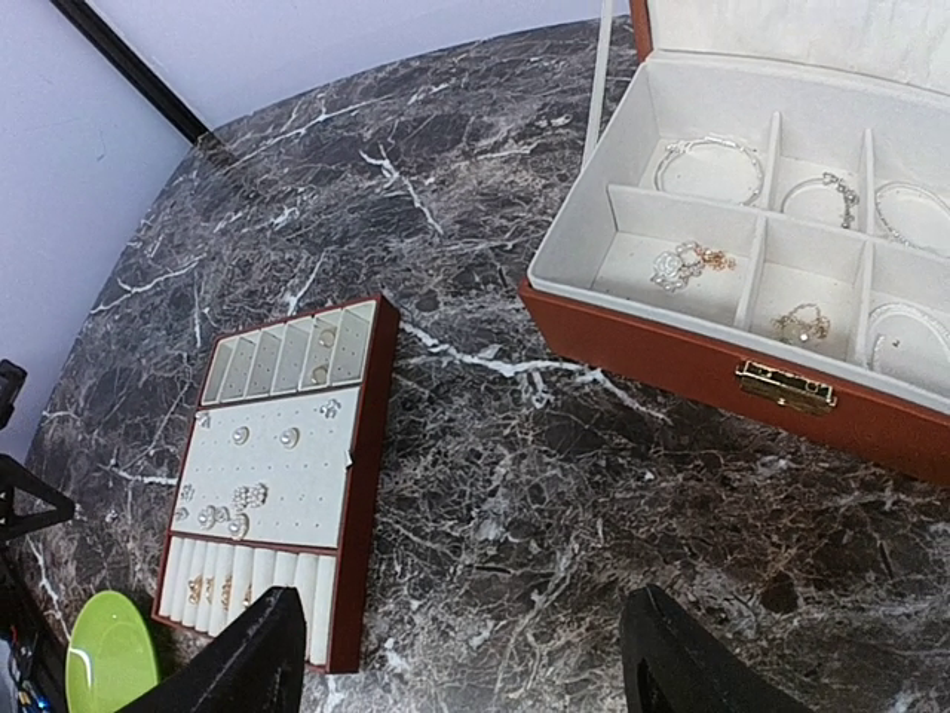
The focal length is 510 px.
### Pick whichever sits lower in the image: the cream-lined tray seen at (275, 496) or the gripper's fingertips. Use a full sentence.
The gripper's fingertips are lower in the image.

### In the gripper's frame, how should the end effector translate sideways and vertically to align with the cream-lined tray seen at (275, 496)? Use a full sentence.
The in-plane displacement from the gripper axis to the cream-lined tray seen at (275, 496) amounts to 0.104 m to the left and 0.096 m down.

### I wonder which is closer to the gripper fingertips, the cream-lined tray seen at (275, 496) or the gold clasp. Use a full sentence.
Comparing the cream-lined tray seen at (275, 496) with the gold clasp, the fingertips are nearer to the gold clasp.

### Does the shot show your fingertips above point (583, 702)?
Yes.

